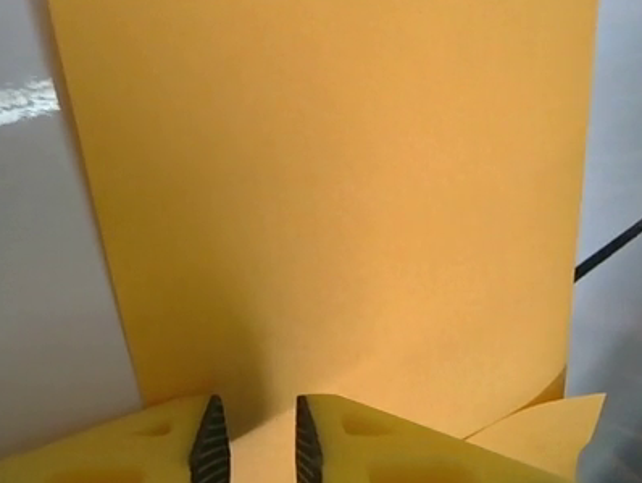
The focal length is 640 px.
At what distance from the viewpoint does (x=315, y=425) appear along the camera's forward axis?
8.0 cm

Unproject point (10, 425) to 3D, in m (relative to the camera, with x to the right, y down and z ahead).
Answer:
(-0.037, 0.022, 0.074)

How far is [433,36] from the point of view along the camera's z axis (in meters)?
0.10

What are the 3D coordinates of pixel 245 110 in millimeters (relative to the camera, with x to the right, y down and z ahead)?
(-10, -18, 85)

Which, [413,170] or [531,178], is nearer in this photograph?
[413,170]

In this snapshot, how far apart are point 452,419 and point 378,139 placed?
0.209 ft

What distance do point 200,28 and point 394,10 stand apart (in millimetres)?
34

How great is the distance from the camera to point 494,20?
0.370ft

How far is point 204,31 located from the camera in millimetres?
78

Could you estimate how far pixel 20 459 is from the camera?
0.07m

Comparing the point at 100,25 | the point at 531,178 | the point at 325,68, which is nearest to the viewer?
the point at 100,25

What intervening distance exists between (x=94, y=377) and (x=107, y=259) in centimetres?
1.5

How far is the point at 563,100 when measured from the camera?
0.13 meters

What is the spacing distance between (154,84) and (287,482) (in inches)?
2.72

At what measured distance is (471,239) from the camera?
0.13m

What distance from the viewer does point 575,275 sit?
16.1 centimetres

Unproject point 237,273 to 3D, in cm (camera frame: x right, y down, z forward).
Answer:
(-1.2, 0.5, 9.1)

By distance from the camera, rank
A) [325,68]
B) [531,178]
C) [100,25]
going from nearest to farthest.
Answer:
1. [100,25]
2. [325,68]
3. [531,178]

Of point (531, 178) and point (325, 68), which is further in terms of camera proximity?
point (531, 178)

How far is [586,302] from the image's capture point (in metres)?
0.17

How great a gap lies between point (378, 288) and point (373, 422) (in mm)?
32

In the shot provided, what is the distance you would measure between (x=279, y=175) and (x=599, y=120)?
95 millimetres

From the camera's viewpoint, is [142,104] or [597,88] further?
[597,88]
